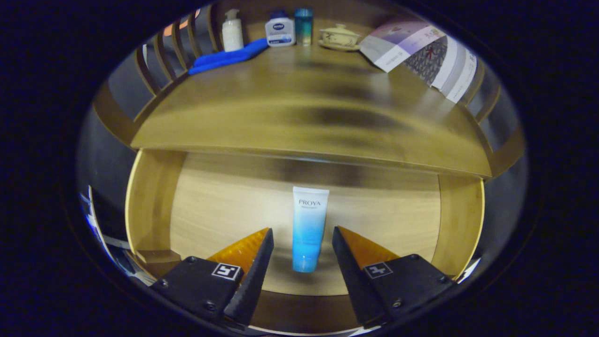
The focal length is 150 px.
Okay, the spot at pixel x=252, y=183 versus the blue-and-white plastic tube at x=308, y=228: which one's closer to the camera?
the blue-and-white plastic tube at x=308, y=228
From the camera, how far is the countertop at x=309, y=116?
~10.8 cm
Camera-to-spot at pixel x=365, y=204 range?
~18.3 cm
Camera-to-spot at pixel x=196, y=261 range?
~5.9 cm
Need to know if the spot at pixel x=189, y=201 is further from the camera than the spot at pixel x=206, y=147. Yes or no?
yes
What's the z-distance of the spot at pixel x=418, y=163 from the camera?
~9.0 cm
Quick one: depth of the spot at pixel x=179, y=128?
~11.5 cm
